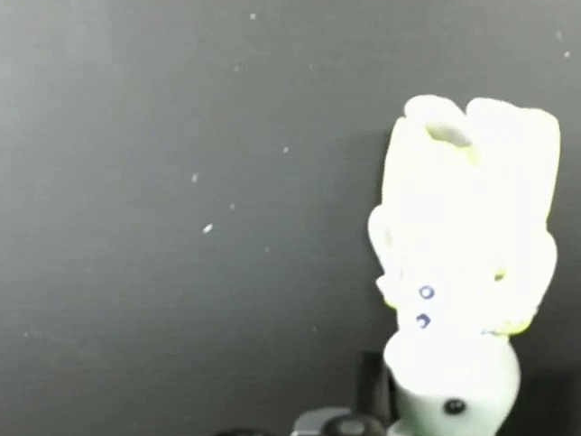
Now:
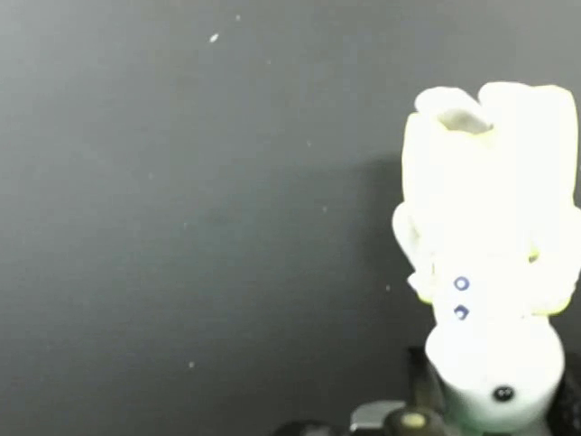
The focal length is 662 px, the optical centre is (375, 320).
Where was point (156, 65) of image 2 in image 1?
[148, 260]
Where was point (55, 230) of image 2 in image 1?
[52, 430]
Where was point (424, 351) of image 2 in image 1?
moved
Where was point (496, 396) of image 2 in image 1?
moved
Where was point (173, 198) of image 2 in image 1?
[174, 391]
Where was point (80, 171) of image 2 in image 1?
[75, 370]
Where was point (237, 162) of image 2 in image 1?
[239, 353]
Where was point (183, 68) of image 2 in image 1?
[177, 261]
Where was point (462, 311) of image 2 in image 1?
moved
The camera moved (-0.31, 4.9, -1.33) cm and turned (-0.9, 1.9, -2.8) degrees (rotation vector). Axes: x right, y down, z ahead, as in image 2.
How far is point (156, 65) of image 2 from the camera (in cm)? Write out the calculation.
Match in image 1: (148, 260)
Lens distortion: small
Corrected for the turn = (148, 260) rotated by (0.9, -1.9, 2.8) degrees = (126, 237)
Parallax in y = 237 − 65 = 172 px
Pixels from centre = 237 − 320 = -83 px
Depth = (focal length × move down − pixels from centre × move ahead) / parallax = (662 × 4.9 − (-83) × (-1.33)) / 172 = (3243.8 − 110.39) / 172 = 3133.41 / 172 = 18.2 cm
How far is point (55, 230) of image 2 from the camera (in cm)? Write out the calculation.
Match in image 1: (52, 430)
Lens distortion: small
Corrected for the turn = (52, 430) rotated by (0.9, -1.9, 2.8) degrees = (20, 404)
Parallax in y = 404 − 230 = 174 px
Pixels from centre = 404 − 320 = 84 px
Depth = (focal length × move down − pixels from centre × move ahead) / parallax = (662 × 4.9 − 84 × (-1.33)) / 174 = (3243.8 − (-111.72)) / 174 = 3355.52 / 174 = 19.3 cm
